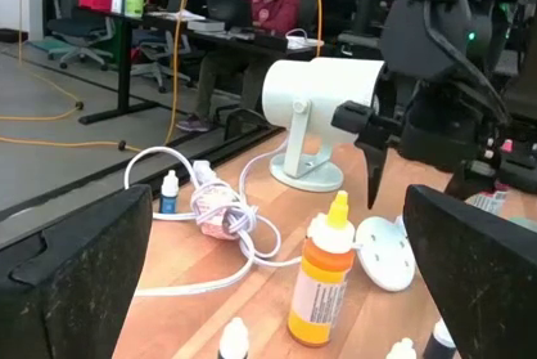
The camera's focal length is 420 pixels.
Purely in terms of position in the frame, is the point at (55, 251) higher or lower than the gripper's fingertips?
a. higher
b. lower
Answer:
b.
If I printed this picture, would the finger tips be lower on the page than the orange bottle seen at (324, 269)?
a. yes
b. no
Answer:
b.
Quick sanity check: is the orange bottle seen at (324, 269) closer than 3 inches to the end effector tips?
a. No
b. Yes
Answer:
a.
